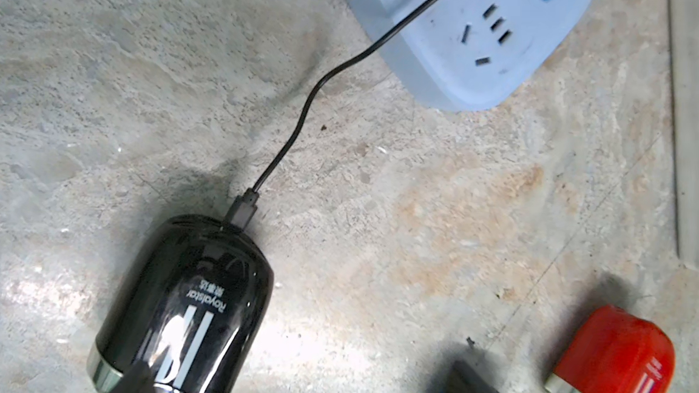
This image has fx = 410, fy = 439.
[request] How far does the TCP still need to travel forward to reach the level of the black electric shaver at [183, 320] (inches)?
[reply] 1.6
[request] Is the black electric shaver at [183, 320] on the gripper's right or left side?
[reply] left
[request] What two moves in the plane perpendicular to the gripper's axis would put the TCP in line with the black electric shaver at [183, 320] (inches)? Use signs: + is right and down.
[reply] (-1.6, 1.2)
